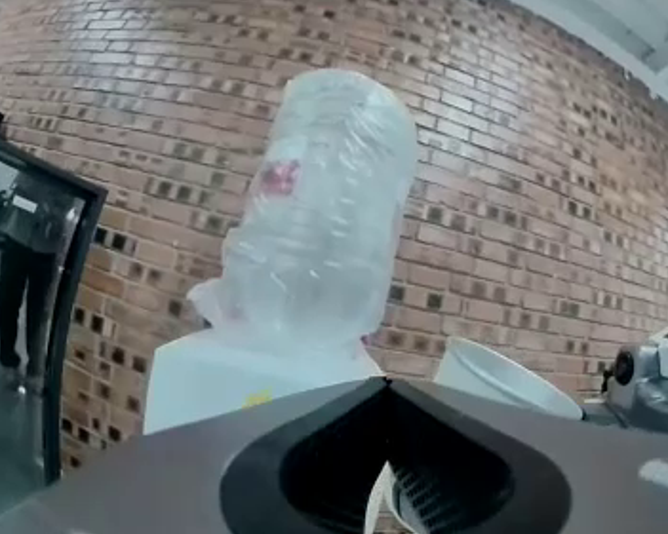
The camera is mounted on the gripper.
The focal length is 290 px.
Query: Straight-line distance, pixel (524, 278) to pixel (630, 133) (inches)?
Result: 39.0
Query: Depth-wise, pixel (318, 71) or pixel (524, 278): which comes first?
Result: pixel (318, 71)
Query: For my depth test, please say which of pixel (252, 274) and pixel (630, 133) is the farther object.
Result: pixel (630, 133)
